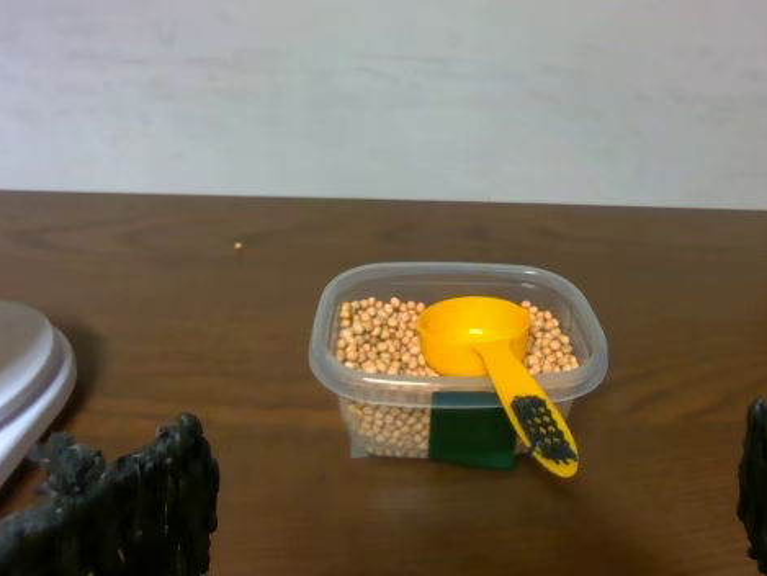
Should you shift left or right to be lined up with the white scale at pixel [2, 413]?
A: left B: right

A: left

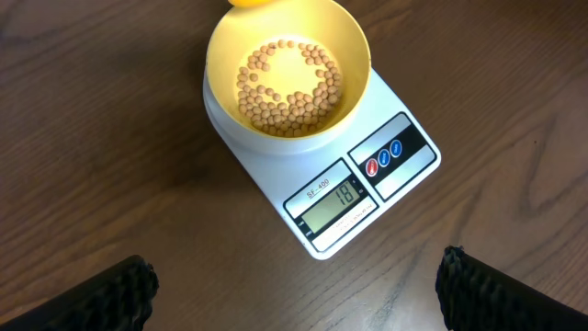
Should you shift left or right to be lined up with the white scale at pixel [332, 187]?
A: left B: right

B: right

